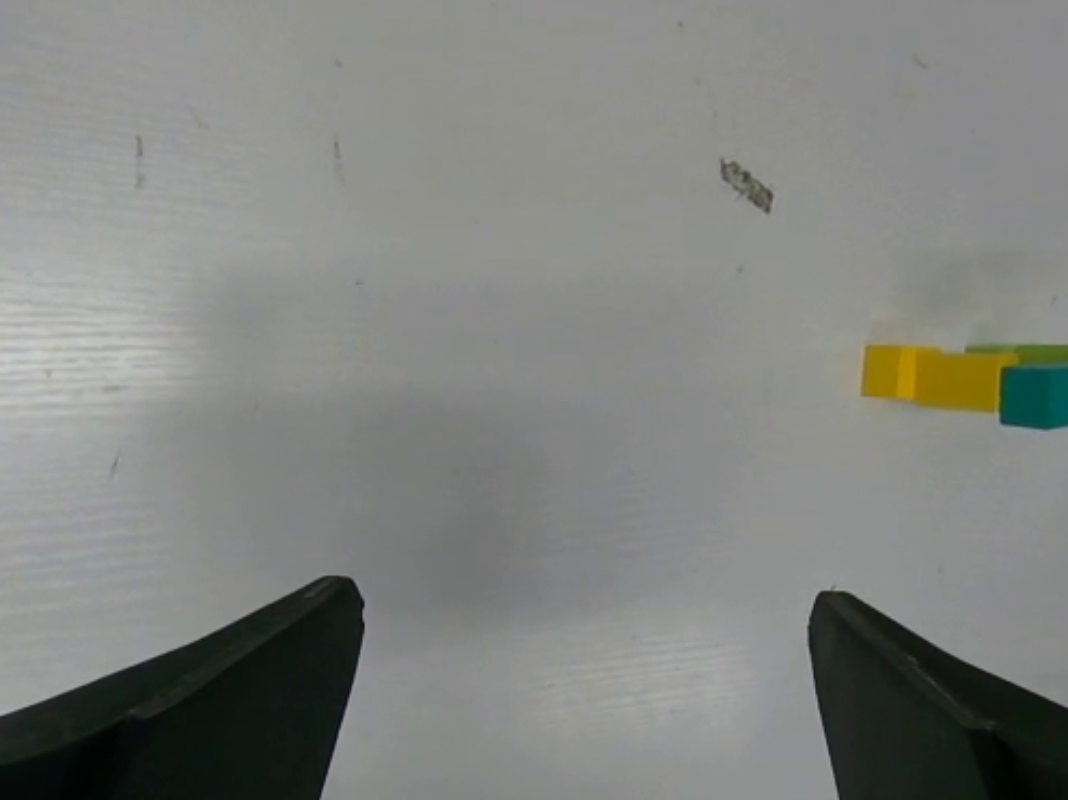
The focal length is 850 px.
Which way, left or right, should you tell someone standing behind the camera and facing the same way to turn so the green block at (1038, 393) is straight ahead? Right
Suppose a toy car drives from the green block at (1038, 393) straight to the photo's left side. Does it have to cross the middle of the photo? Yes
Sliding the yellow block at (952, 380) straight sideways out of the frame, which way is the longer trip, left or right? Left
